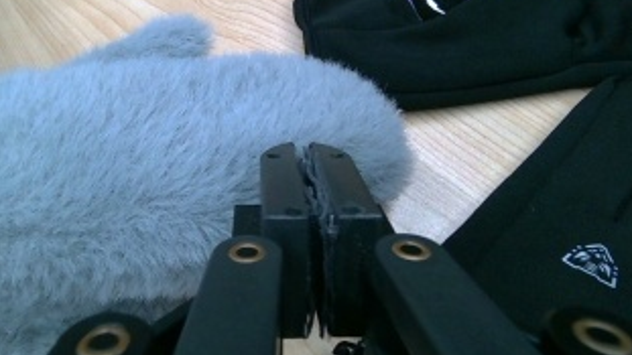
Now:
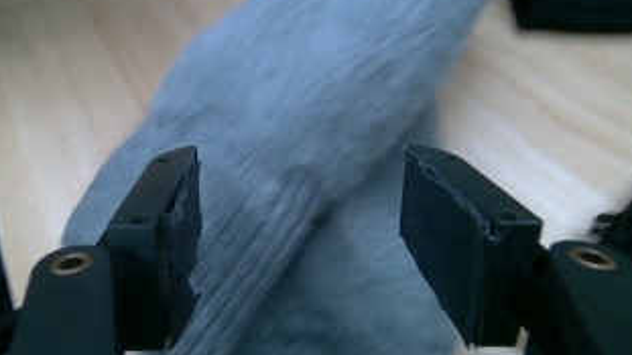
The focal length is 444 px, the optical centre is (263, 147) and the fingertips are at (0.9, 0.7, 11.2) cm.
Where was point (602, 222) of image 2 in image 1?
[339, 353]
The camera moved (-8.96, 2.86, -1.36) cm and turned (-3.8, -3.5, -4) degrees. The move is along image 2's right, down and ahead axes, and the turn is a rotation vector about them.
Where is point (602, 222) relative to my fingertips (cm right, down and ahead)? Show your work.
Same point in image 1: (339, 353)
Lens distortion: small
Corrected for the turn = (339, 353) rotated by (3.8, 3.5, 4) degrees = (351, 326)
Disparity in x = 351 − 602 = -251 px
Pixels from centre = 351 − 263 = 88 px
Depth = (focal length × move right − pixels from centre × move ahead) ÷ disparity = (444 × (-8.96) − 88 × (-1.36)) ÷ (-251) = (-3978.24 − (-119.68)) ÷ (-251) = -3858.56 ÷ (-251) = 15.4 cm
Right of the camera = (x − centre x) × depth ÷ focal length = (602 − 263) × 15.4 ÷ 444 = 11.8 cm
Down from the camera = (y − centre y) × depth ÷ focal length = (222 − 147) × 15.4 ÷ 444 = 2.6 cm
Offset = (right, down, depth) − fingertips = (11.8, 2.6, 15.4) − (0.9, 0.7, 11.2) = (10.9, 1.9, 4.2) cm
Is that point where the fingertips would close? no
